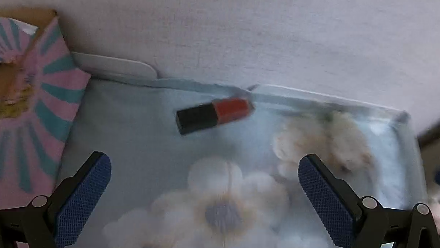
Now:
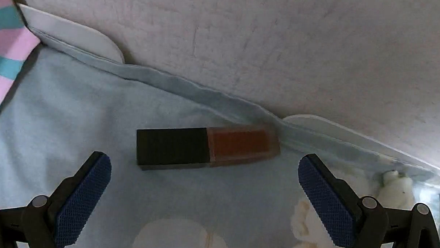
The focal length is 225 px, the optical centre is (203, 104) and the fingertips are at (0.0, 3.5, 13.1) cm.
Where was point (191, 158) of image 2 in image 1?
[208, 123]
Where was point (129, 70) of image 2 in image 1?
[159, 82]
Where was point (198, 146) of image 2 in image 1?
[210, 115]
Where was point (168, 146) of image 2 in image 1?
[195, 117]
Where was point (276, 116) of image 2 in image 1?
[248, 90]
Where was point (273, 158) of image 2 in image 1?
[252, 113]
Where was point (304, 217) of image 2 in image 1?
[281, 146]
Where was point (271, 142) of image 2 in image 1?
[249, 105]
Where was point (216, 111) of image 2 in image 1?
[214, 95]
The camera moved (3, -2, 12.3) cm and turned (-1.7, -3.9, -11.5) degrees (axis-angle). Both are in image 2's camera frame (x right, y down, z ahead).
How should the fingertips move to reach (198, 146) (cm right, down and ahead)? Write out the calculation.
In image 1: (210, 115)
Lens distortion: small
Corrected for the turn = (210, 115) rotated by (1.7, 3.9, 11.5) degrees = (224, 111)
Shift in y = 111 - 146 = -35 px
Pixels from centre = 111 - 104 = 7 px
Depth = (focal length * move down - pixels from centre * move ahead) / shift = (225 * (-2) - 7 * 12.3) / (-35) = (-450 - 86.1) / (-35) = -536.1 / (-35) = 15.3 cm
Right of the camera = (x - centre x) * depth / focal length = (198 - 203) * 15.3 / 225 = -0.3 cm
Down from the camera = (y - centre y) * depth / focal length = (146 - 104) * 15.3 / 225 = 2.9 cm
From the fingertips = (right, down, depth) - fingertips = (-0.3, 2.9, 15.3) - (0.0, 3.5, 13.1) = (-0.3, -0.6, 2.2) cm
Would closing now pinch that exact spot? no
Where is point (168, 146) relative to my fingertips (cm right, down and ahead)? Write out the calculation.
In image 1: (195, 117)
Lens distortion: small
Corrected for the turn = (195, 117) rotated by (1.7, 3.9, 11.5) degrees = (208, 110)
Shift in x = 208 - 168 = 40 px
Pixels from centre = 208 - 203 = 5 px
Depth = (focal length * move right - pixels from centre * move ahead) / shift = (225 * 3 - 5 * 12.3) / 40 = (675 - 61.5) / 40 = 613.5 / 40 = 15.3 cm
Right of the camera = (x - centre x) * depth / focal length = (168 - 203) * 15.3 / 225 = -2.4 cm
Down from the camera = (y - centre y) * depth / focal length = (146 - 104) * 15.3 / 225 = 2.9 cm
From the fingertips = (right, down, depth) - fingertips = (-2.4, 2.9, 15.3) - (0.0, 3.5, 13.1) = (-2.4, -0.6, 2.2) cm
Would closing now pinch that exact spot? no
